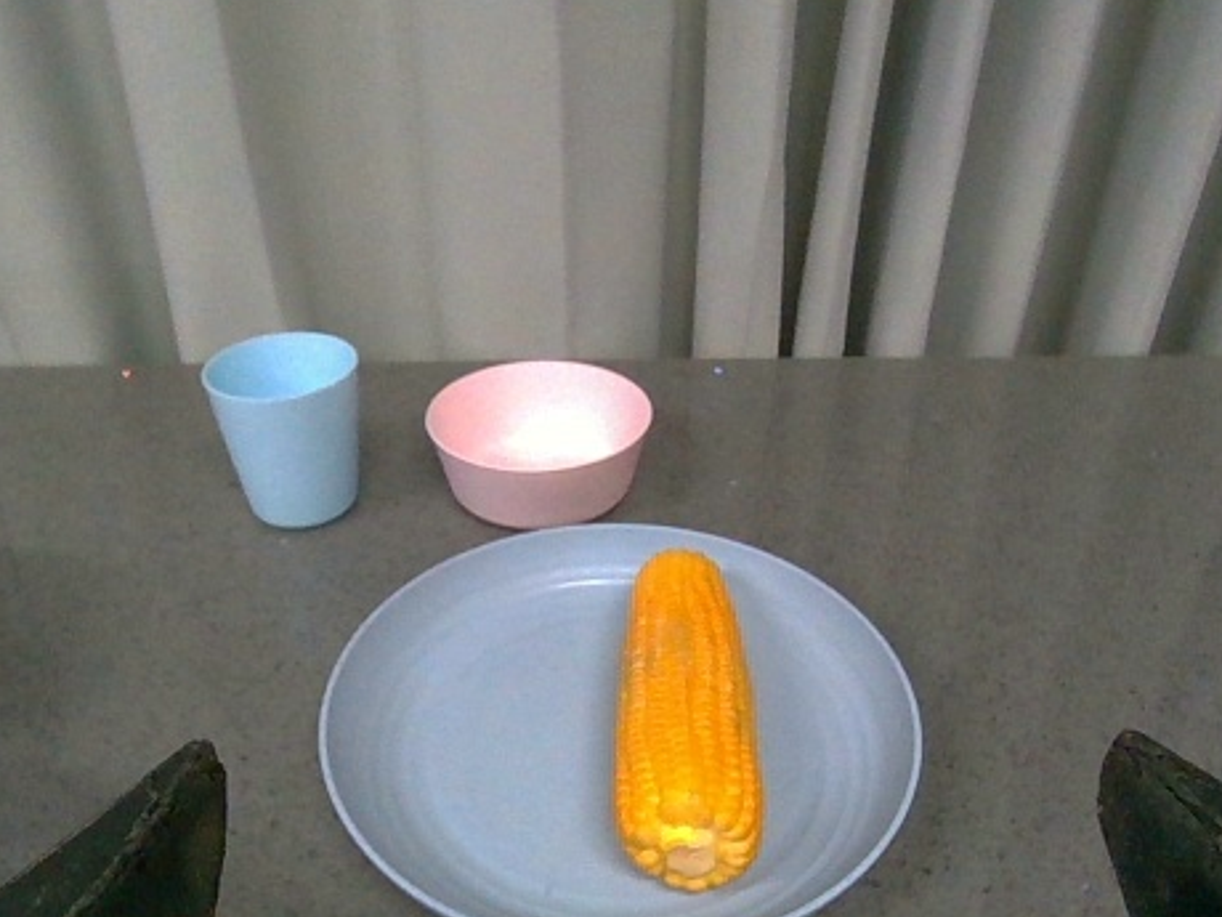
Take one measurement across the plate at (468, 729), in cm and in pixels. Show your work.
True size ≈ 21.8 cm
Edges: (320, 744), (925, 744)
Apparent size = 925 − 320 = 605 px
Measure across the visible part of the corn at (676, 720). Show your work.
True size ≈ 4.7 cm
Edges: (617, 720), (753, 720)
Apparent size = 753 − 617 = 136 px
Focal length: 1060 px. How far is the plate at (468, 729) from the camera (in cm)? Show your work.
Distance from the camera = focal length × true size / apparent size = 1060 × 21.8 / 605 = 38.2 cm
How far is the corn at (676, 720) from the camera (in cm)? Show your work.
Distance from the camera = focal length × true size / apparent size = 1060 × 4.7 / 136 = 36.6 cm
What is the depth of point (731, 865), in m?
0.341
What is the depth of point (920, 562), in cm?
51.9
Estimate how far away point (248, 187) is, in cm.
64.1
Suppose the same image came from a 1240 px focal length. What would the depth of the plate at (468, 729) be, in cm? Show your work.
Distance from the camera = focal length × true size / apparent size = 1240 × 21.8 / 605 = 44.7 cm
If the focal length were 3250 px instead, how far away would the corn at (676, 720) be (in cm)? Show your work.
Distance from the camera = focal length × true size / apparent size = 3250 × 4.7 / 136 = 112.3 cm
